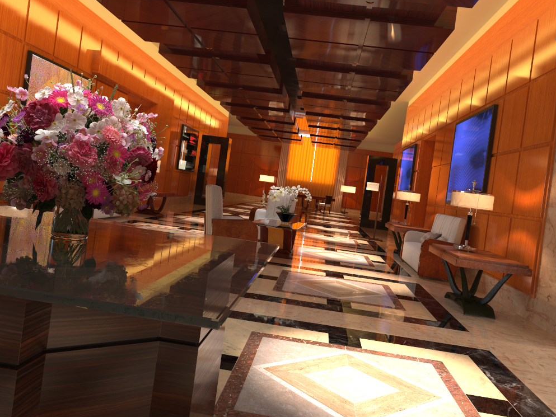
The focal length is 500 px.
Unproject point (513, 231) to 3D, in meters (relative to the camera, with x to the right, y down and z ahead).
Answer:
(2.75, 0.27, 5.82)

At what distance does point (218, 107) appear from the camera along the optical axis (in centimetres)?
2035

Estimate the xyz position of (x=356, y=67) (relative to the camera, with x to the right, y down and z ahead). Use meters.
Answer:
(1.43, -2.57, 8.94)

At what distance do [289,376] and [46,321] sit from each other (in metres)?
1.69

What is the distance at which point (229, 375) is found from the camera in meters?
2.76

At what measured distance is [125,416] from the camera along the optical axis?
168 cm

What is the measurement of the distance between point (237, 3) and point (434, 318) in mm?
4507

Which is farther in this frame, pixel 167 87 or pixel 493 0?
pixel 167 87

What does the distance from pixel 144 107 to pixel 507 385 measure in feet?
37.3

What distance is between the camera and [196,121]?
678 inches

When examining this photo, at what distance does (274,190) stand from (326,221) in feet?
32.0

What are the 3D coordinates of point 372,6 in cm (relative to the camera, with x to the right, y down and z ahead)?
(116, -246, 597)

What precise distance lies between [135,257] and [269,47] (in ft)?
33.5

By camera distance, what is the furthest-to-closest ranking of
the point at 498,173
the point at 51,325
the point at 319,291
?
the point at 498,173 > the point at 319,291 > the point at 51,325

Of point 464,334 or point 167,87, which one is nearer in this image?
point 464,334

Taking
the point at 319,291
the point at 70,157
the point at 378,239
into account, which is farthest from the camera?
the point at 378,239

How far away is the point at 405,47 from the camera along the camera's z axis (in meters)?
7.08

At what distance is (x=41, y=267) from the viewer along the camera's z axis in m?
1.44

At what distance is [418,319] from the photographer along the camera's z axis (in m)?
4.64

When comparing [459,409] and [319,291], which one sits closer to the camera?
[459,409]

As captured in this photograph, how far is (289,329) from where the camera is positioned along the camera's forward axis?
3780 mm

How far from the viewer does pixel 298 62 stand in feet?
30.0

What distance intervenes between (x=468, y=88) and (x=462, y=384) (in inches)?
261
